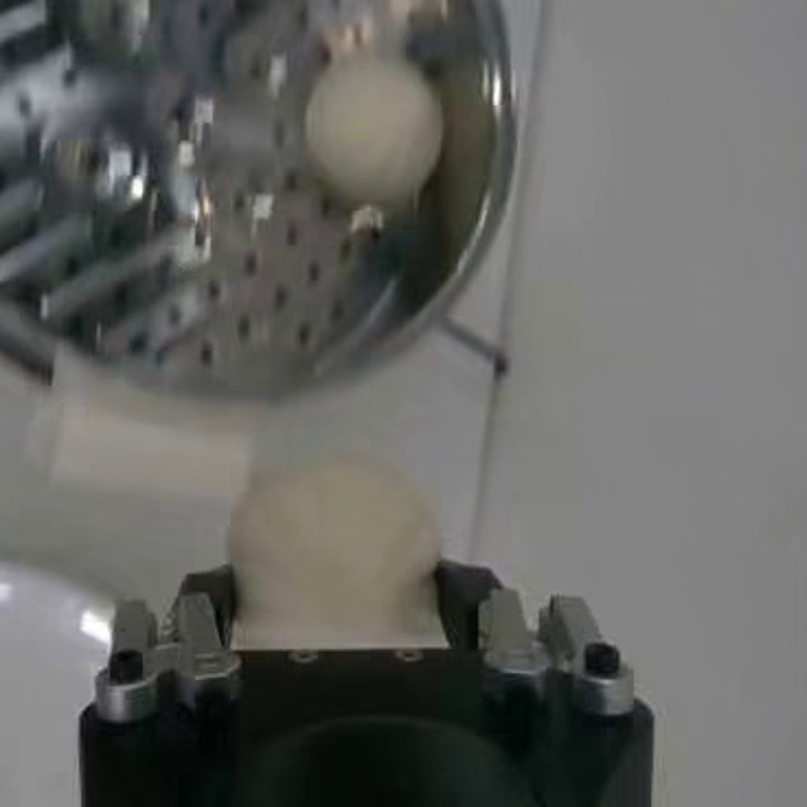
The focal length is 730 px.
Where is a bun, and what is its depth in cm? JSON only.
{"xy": [334, 533], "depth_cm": 21.8}
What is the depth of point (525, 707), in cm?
14.7
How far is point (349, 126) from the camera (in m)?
0.354
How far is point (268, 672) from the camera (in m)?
0.157
